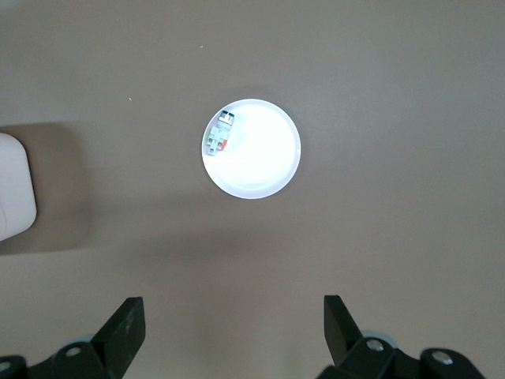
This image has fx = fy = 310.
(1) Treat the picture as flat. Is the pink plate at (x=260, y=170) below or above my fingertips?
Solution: above
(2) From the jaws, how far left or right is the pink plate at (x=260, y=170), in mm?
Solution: right 27 millimetres
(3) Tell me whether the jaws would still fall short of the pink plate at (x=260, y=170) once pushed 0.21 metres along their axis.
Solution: yes
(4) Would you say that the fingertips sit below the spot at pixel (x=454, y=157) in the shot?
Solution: yes
